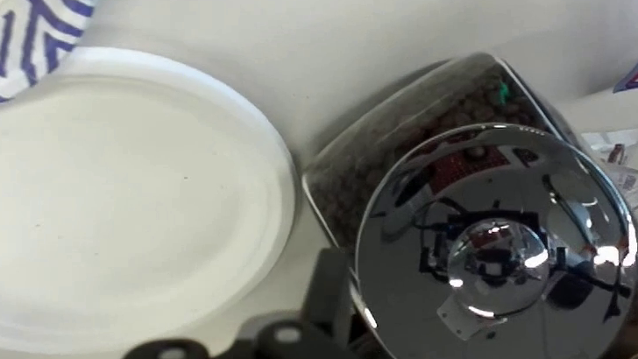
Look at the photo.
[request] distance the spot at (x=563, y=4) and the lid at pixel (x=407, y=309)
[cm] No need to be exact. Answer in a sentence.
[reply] The vector from the spot at (x=563, y=4) to the lid at pixel (x=407, y=309) has a length of 23 cm.
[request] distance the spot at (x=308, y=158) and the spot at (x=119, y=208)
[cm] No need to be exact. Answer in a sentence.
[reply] The vector from the spot at (x=308, y=158) to the spot at (x=119, y=208) has a length of 12 cm.
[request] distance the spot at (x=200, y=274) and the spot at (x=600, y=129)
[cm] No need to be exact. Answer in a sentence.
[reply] The vector from the spot at (x=200, y=274) to the spot at (x=600, y=129) has a length of 32 cm.
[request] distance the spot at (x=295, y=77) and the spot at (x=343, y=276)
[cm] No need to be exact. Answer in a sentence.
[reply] The vector from the spot at (x=295, y=77) to the spot at (x=343, y=276) has a length of 25 cm.
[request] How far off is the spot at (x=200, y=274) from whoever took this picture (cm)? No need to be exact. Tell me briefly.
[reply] The spot at (x=200, y=274) sits 45 cm from the camera.
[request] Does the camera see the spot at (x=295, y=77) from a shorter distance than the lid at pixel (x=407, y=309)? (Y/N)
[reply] N
